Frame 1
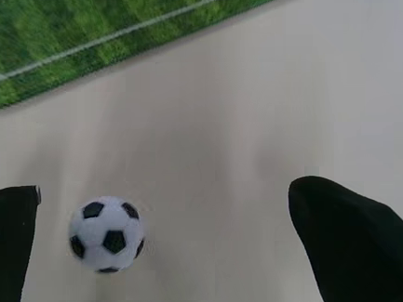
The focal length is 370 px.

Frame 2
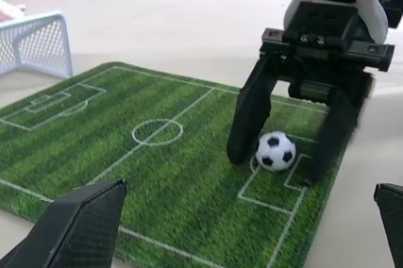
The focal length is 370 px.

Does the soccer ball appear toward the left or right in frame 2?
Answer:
Right.
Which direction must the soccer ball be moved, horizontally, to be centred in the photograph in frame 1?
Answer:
Right.
